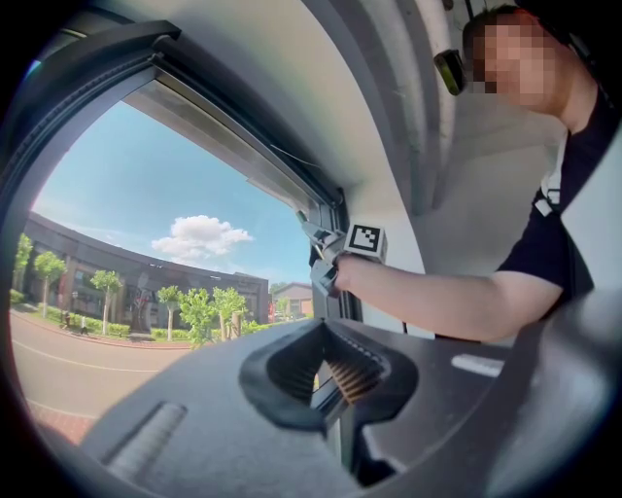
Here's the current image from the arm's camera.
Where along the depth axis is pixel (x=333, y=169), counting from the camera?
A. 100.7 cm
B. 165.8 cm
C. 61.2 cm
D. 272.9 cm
C. 61.2 cm
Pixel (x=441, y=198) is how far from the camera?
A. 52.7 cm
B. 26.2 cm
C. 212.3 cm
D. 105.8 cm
D. 105.8 cm
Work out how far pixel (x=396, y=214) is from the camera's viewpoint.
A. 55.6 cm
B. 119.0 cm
A. 55.6 cm
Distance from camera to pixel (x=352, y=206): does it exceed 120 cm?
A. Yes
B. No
B. No
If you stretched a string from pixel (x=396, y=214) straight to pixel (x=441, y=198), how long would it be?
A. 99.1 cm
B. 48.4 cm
A. 99.1 cm
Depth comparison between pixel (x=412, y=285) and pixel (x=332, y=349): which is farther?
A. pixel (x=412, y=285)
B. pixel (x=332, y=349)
A. pixel (x=412, y=285)
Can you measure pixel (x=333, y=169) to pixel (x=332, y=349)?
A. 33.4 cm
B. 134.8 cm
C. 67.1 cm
C. 67.1 cm
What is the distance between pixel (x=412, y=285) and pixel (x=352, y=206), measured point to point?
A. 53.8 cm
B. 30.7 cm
A. 53.8 cm
